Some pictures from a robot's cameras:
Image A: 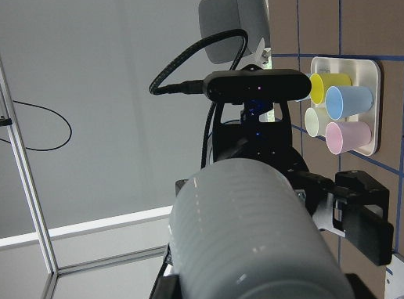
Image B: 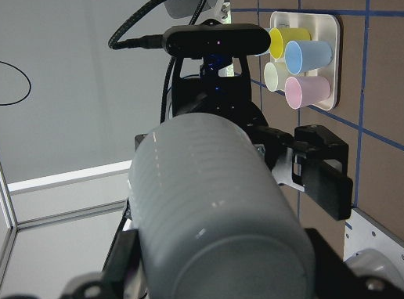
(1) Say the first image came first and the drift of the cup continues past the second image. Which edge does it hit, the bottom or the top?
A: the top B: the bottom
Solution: A
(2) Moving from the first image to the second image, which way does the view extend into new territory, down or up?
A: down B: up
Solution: A
